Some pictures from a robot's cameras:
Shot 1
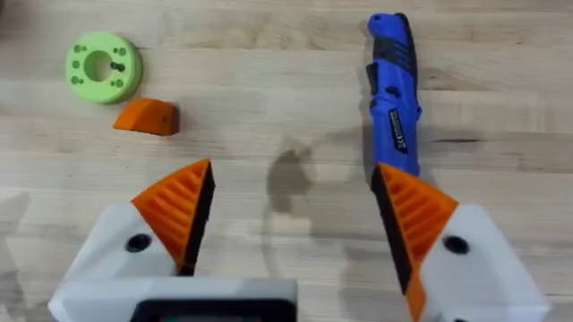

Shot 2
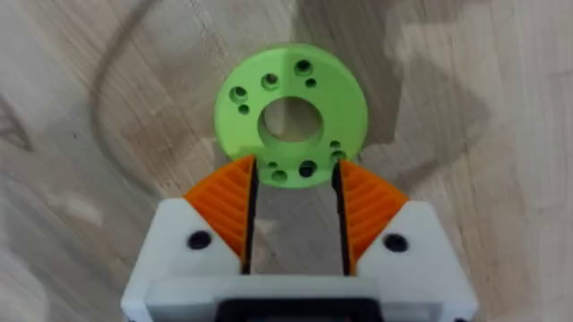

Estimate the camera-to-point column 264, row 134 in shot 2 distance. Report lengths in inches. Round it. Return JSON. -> {"estimate_in": 8}
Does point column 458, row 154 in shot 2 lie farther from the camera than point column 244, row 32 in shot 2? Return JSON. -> {"estimate": true}
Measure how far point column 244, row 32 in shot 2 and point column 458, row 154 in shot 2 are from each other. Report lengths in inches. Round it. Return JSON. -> {"estimate_in": 6}
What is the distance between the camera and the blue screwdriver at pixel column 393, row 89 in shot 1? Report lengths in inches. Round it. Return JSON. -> {"estimate_in": 14}
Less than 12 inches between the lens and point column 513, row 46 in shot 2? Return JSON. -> {"estimate": true}
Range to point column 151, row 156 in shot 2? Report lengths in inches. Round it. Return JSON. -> {"estimate_in": 9}
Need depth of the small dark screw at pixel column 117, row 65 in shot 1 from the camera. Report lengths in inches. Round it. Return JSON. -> {"estimate_in": 15}
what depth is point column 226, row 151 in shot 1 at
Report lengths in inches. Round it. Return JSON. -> {"estimate_in": 16}
